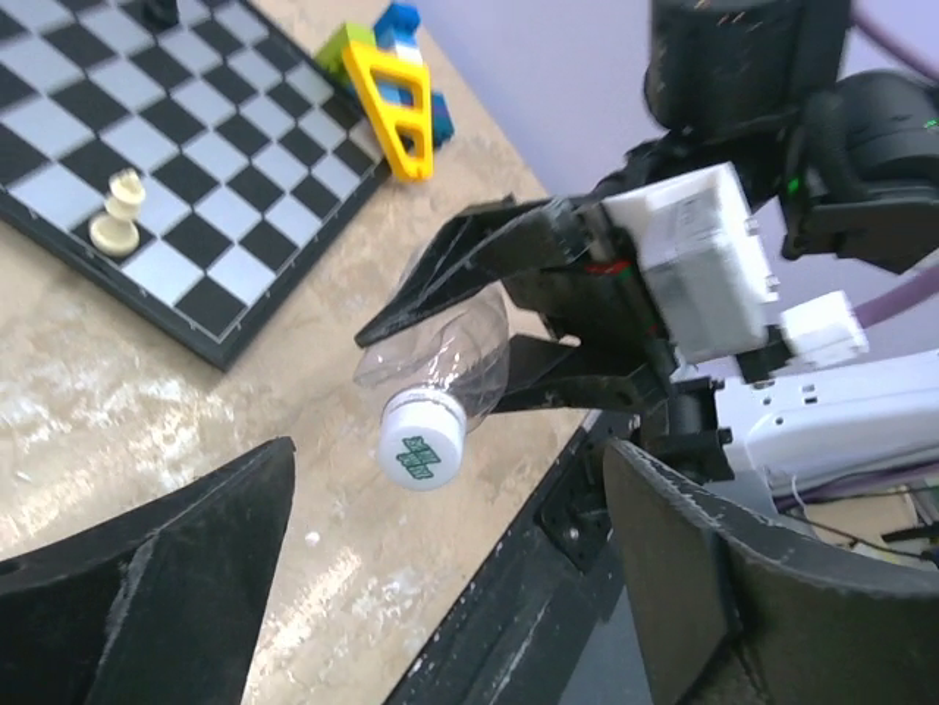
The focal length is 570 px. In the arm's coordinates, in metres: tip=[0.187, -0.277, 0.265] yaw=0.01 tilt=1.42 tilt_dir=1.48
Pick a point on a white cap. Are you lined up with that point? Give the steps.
White cap: at (421, 439)
Spot straight below the gripper: (198, 588)
Gap right in the picture ~ 0.015 m
Gap up in the picture ~ 0.020 m
Picture right, in the arm's axes = (cos(yaw), sin(yaw)) = (cos(0.01), sin(0.01)) = (1.000, 0.010)
Picture up, in the arm's axes = (-sin(yaw), cos(yaw)) = (-0.010, 1.000)
Move = gap right * picture right + gap up * picture up = 0.015 * (1.000, 0.010) + 0.020 * (-0.010, 1.000) = (0.015, 0.020) m
New position = tip + move = (0.187, -0.277) + (0.015, 0.020) = (0.202, -0.257) m
Distance to move = sqrt(0.015**2 + 0.020**2) = 0.025 m
Lined up (within 0.02 m)? 0.025 >= 0.02, so no
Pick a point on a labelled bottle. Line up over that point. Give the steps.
Labelled bottle: at (437, 375)
Spot straight below the gripper: (198, 588)
Gap right in the picture ~ 0.025 m
Gap up in the picture ~ 0.052 m
Picture right, in the arm's axes = (cos(yaw), sin(yaw)) = (cos(0.01), sin(0.01)) = (1.000, 0.010)
Picture up, in the arm's axes = (-sin(yaw), cos(yaw)) = (-0.010, 1.000)
Move = gap right * picture right + gap up * picture up = 0.025 * (1.000, 0.010) + 0.052 * (-0.010, 1.000) = (0.024, 0.052) m
New position = tip + move = (0.187, -0.277) + (0.024, 0.052) = (0.211, -0.225) m
Distance to move = sqrt(0.024**2 + 0.052**2) = 0.057 m
Lined up already (within 0.02 m)? 0.057 >= 0.02, so no
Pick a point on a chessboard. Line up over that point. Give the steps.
Chessboard: at (256, 154)
Spot straight below the gripper: (198, 588)
Gap right in the picture ~ -0.038 m (measured in the arm's xy plane; from this camera angle, the point appears right of the landing spot)
Gap up in the picture ~ 0.312 m
Picture right, in the arm's axes = (cos(yaw), sin(yaw)) = (cos(0.01), sin(0.01)) = (1.000, 0.010)
Picture up, in the arm's axes = (-sin(yaw), cos(yaw)) = (-0.010, 1.000)
Move = gap right * picture right + gap up * picture up = -0.038 * (1.000, 0.010) + 0.312 * (-0.010, 1.000) = (-0.041, 0.312) m
New position = tip + move = (0.187, -0.277) + (-0.041, 0.312) = (0.146, 0.035) m
Distance to move = sqrt((-0.041)**2 + 0.312**2) = 0.315 m
Lined up already (within 0.02 m)? 0.315 >= 0.02, so no
